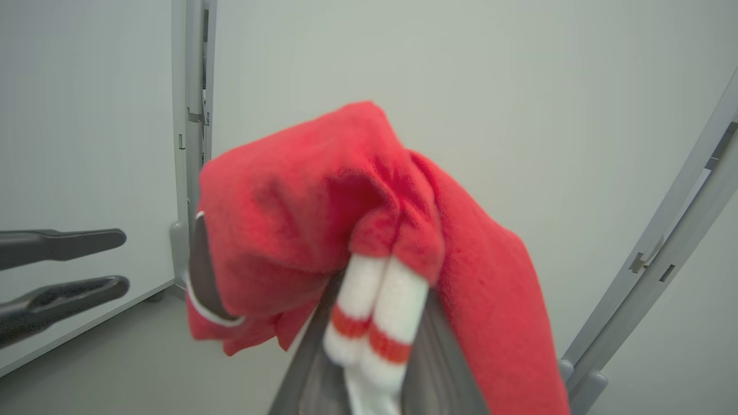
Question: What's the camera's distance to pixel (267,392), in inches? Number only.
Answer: 25.2

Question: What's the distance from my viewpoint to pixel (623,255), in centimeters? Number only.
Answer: 49.5

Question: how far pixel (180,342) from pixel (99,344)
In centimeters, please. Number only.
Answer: 17.7

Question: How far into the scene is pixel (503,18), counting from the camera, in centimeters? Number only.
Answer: 44.6

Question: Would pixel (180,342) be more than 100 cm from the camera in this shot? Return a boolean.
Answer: False

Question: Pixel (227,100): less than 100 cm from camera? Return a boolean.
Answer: True

